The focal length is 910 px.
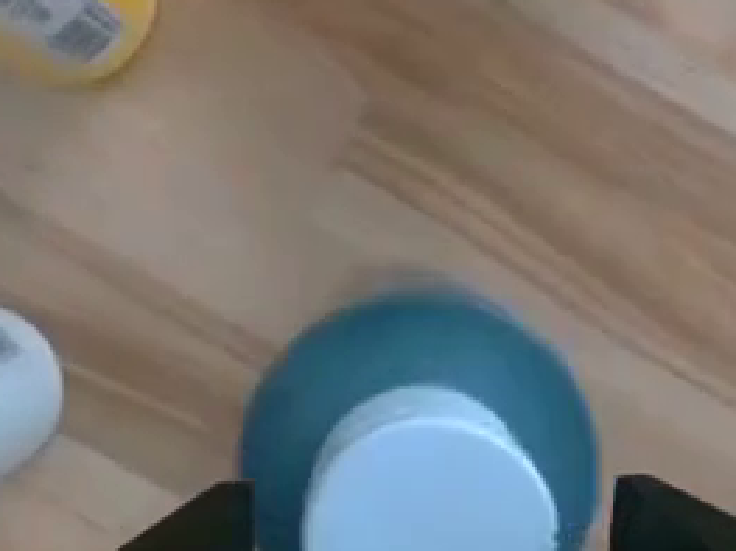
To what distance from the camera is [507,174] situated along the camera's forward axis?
25.2cm

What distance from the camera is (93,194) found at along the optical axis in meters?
0.254

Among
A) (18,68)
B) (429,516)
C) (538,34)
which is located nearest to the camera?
(429,516)

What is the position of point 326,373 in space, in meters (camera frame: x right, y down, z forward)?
(-0.005, 0.013, 0.118)

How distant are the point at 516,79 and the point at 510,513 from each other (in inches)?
7.04

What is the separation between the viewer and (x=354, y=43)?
0.251 metres

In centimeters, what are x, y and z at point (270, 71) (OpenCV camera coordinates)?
(-2.7, -5.5, 25.2)

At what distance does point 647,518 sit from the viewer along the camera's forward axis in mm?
92

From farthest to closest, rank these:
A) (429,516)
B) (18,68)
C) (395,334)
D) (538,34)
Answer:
(538,34)
(18,68)
(395,334)
(429,516)

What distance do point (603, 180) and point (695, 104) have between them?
3.2 cm

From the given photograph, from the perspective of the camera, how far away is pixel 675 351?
25.2cm

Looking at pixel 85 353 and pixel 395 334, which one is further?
pixel 85 353

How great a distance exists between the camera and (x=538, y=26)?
9.84 inches

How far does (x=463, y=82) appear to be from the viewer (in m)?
0.251

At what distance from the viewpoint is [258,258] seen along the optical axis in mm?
254

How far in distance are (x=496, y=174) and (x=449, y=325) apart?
14.0 centimetres

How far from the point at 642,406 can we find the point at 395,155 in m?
0.098

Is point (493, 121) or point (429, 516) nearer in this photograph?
point (429, 516)

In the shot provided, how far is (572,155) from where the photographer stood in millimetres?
251

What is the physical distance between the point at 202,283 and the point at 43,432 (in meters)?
0.060

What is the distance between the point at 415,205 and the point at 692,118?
7.8 centimetres

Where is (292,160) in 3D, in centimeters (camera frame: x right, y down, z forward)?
(-2.1, -3.1, 25.3)
